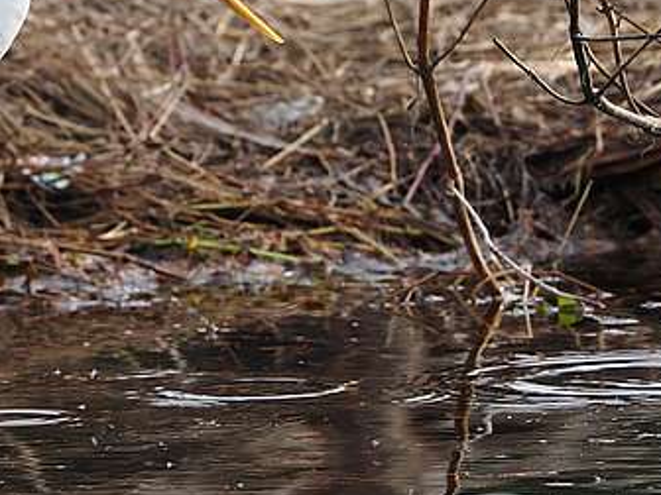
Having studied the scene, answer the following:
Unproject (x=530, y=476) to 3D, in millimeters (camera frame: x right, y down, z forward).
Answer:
(378, 434, 9926)

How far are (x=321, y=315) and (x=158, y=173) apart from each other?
1.86 meters

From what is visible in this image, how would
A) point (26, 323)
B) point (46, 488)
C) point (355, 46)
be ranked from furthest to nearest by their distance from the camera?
point (355, 46)
point (26, 323)
point (46, 488)

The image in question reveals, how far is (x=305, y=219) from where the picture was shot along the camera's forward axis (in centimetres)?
1473

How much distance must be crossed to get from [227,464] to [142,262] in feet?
12.8

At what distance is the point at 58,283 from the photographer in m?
14.0

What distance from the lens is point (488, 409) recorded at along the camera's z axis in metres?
11.0

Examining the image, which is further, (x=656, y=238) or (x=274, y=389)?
(x=656, y=238)

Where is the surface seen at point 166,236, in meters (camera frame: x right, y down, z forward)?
(-0.45, -0.03, 14.48)

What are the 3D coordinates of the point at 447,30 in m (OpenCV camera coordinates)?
(0.36, -0.67, 16.15)

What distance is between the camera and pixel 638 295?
1350 cm

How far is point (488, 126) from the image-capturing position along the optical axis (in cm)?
1534

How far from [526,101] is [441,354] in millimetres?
3371

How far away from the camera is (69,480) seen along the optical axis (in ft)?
33.2

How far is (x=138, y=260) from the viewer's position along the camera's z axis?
1422 cm

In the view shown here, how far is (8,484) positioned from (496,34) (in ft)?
20.7

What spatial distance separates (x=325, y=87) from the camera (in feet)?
52.4

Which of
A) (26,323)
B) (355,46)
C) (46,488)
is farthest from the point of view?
(355,46)

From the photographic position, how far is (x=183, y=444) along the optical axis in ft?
34.8

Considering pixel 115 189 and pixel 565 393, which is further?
pixel 115 189

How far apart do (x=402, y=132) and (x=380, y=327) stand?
2.59 m

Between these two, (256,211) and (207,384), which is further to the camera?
(256,211)

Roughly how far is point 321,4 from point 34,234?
273 centimetres
